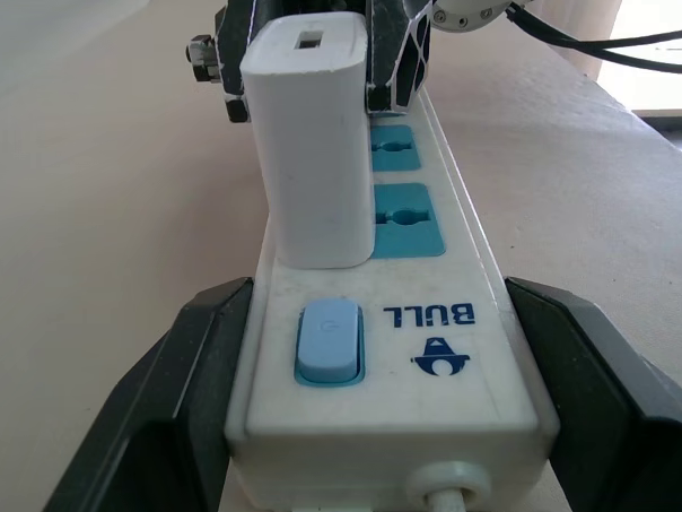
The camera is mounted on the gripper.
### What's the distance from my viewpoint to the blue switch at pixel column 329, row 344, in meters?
0.080

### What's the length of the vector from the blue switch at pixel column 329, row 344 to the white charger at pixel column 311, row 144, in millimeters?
37

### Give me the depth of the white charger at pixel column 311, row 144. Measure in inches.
3.3

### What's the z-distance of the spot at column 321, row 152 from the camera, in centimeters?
8.5

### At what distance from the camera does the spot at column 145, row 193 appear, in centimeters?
19.9

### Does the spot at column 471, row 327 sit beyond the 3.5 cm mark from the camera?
Yes.

